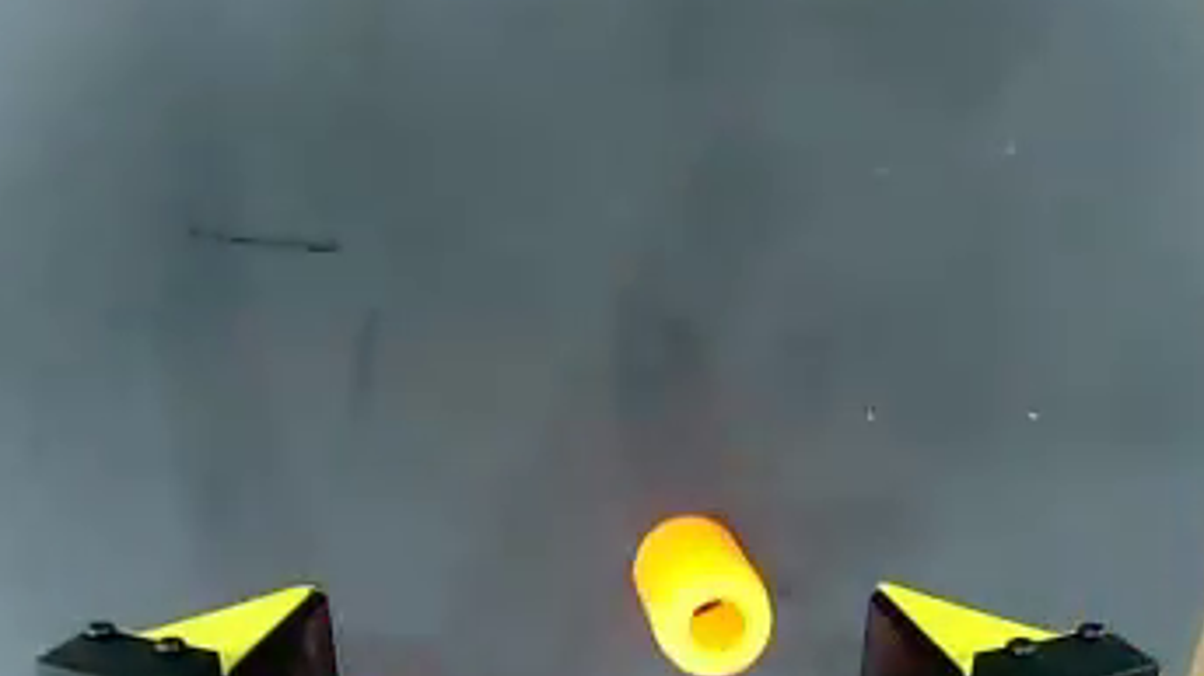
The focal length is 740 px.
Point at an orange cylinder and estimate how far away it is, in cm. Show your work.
Position in the image: (708, 607)
Opposite edges: (648, 623), (754, 569)
Span in the image = √((754 - 648)² + (623 - 569)²) = 119 px
Physical span ≈ 2.8 cm
Depth = focal length × physical span / span in the image = 740 × 2.8 / 119 = 17.4 cm
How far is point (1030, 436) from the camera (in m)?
0.21
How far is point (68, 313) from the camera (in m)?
0.21
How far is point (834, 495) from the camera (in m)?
0.21
